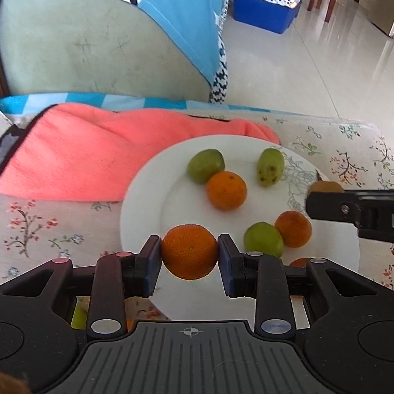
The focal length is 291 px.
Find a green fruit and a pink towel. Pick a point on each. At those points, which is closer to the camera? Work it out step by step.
Green fruit: pixel (264, 240), depth ≈ 20.5 cm
Pink towel: pixel (98, 152), depth ≈ 25.8 cm
Depths: 20.5 < 25.8
Closer to the camera: green fruit
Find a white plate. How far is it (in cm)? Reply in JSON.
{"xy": [149, 191], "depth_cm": 24.7}
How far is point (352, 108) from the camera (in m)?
1.066
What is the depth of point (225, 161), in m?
0.285
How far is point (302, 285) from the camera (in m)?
0.090
